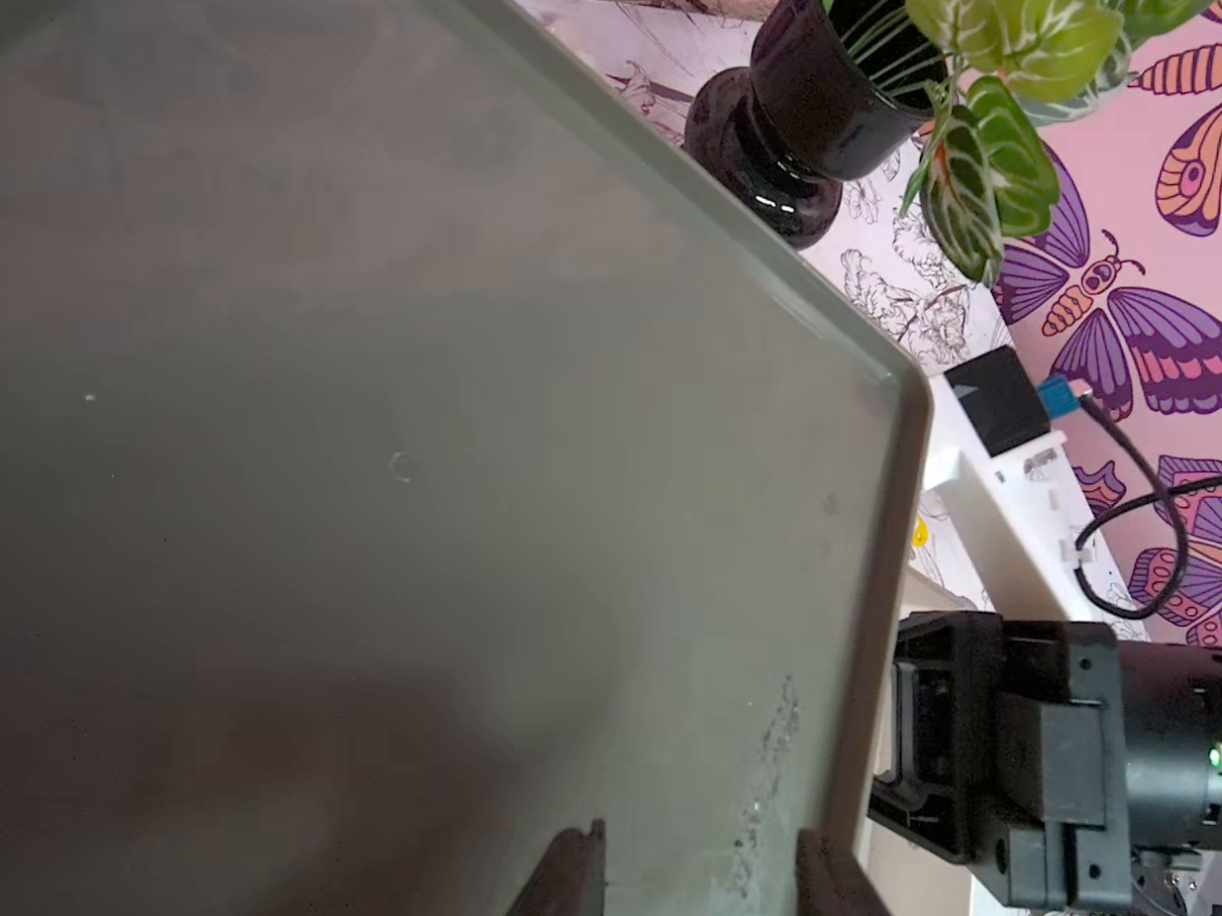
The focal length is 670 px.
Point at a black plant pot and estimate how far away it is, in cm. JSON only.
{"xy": [791, 128], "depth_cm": 33.5}
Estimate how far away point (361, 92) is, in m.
0.134
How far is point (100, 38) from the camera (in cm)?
11.2
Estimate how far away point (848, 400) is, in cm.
18.5
